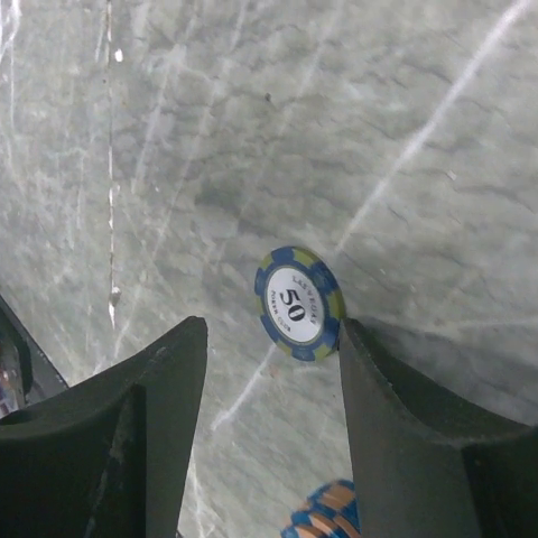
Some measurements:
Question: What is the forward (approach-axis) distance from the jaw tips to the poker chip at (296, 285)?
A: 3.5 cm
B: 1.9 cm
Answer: B: 1.9 cm

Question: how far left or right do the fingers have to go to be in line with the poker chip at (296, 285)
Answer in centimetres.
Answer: right 0.8 cm

